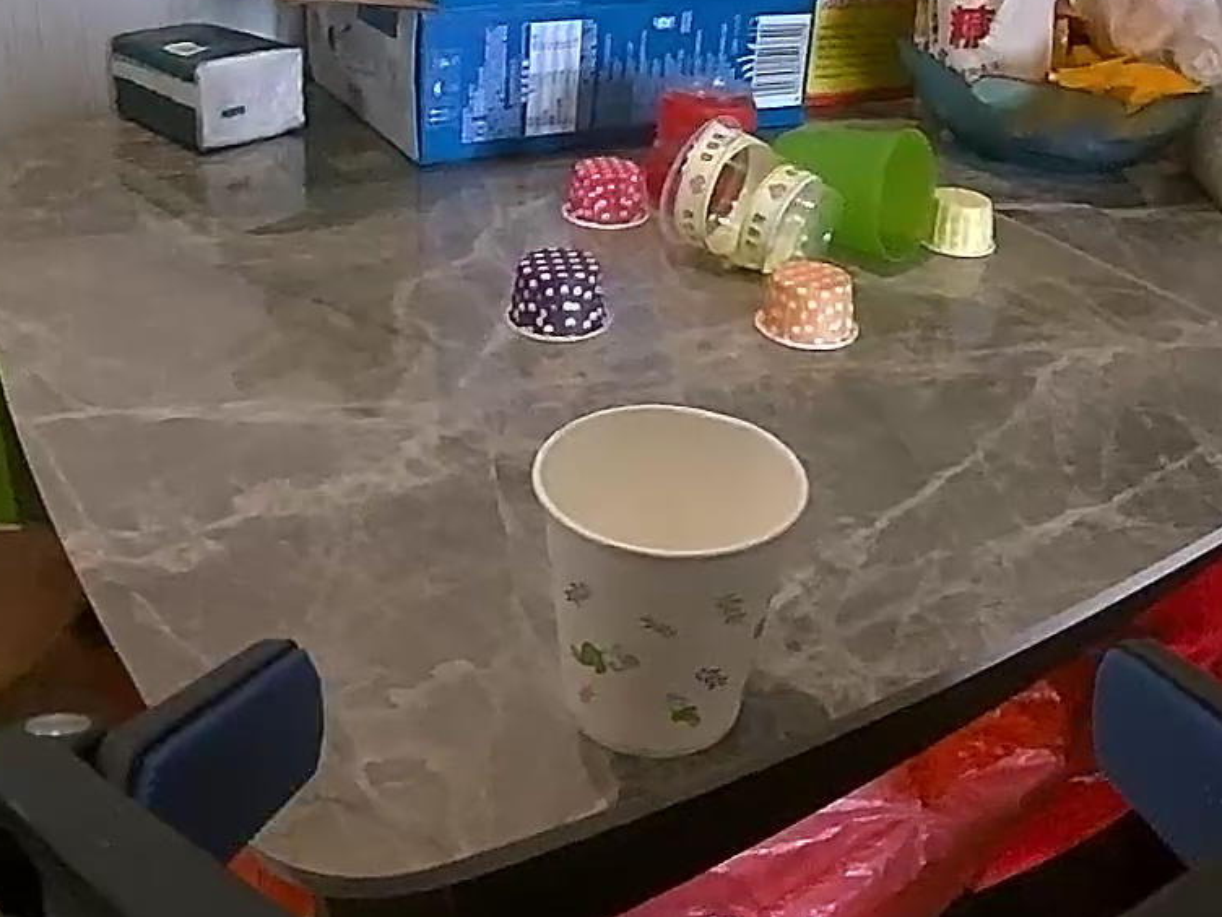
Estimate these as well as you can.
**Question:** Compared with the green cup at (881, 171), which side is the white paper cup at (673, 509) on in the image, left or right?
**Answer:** left

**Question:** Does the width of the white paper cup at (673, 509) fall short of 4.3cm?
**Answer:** No.

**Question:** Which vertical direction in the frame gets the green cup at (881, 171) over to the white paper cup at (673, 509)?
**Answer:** down

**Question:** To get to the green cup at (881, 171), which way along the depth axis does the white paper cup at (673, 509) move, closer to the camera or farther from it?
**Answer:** farther

